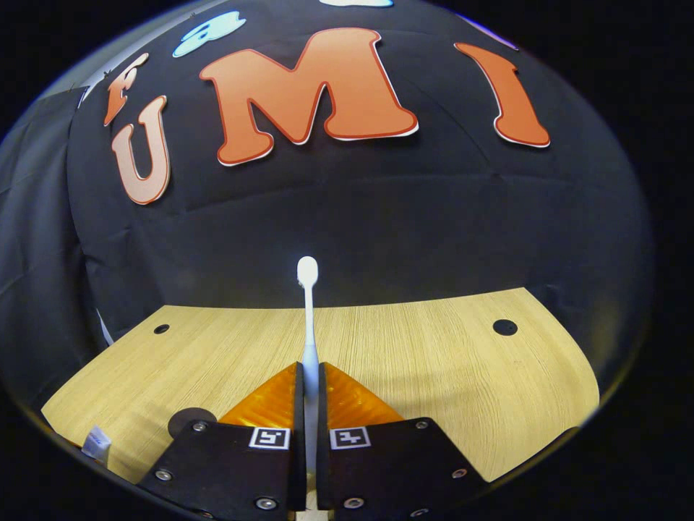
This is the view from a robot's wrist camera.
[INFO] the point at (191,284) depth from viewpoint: 52 centimetres
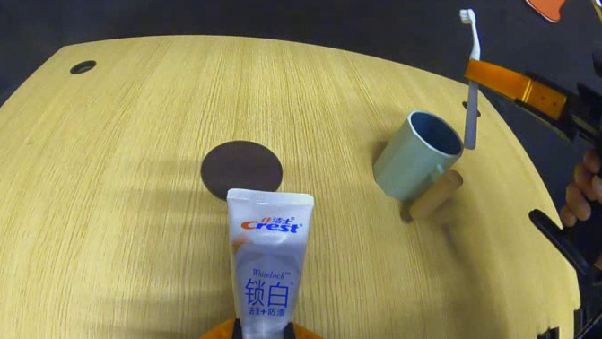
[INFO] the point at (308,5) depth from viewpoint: 63 centimetres
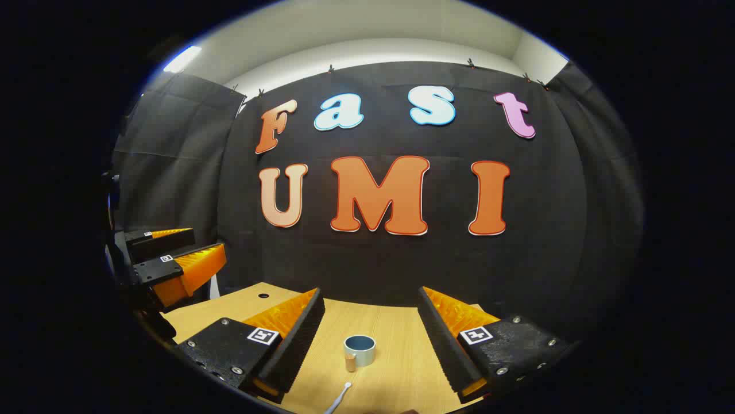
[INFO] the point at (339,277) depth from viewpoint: 71 centimetres
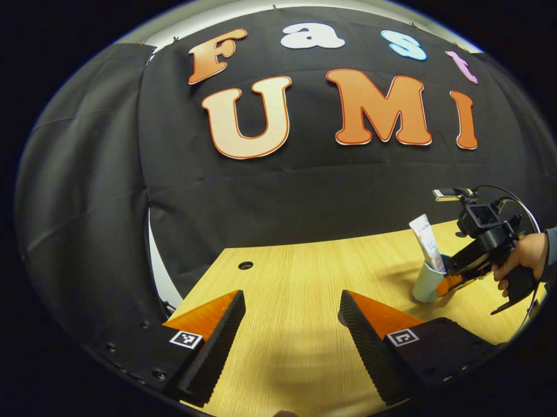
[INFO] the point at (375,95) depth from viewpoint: 48 centimetres
